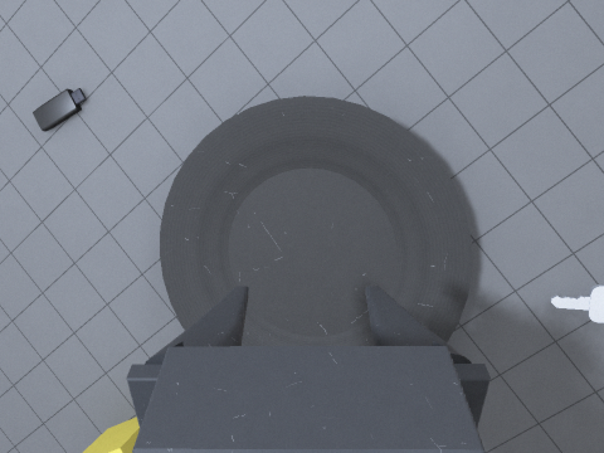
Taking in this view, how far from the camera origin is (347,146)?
264 millimetres

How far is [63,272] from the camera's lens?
32.9 centimetres

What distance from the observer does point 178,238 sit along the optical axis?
290 millimetres

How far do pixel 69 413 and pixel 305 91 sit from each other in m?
0.280

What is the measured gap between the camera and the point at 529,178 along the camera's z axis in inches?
10.14

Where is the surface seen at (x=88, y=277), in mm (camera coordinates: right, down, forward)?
(-144, 34, 326)

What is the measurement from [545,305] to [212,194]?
19.8 cm

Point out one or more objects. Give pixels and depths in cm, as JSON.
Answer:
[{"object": "key", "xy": [600, 303], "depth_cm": 25.7}, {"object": "plate", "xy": [315, 224], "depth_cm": 28.2}, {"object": "plug", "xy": [59, 108], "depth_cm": 30.3}]

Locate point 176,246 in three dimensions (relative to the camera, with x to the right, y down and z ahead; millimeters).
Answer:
(-76, 12, 291)

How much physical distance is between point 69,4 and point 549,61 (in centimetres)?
27.8

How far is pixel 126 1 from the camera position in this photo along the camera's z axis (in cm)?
28.9

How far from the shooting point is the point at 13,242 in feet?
1.095

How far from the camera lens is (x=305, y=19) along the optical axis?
0.269m

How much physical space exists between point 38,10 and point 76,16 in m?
0.027

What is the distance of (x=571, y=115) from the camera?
249 mm

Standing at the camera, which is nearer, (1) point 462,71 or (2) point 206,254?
(1) point 462,71
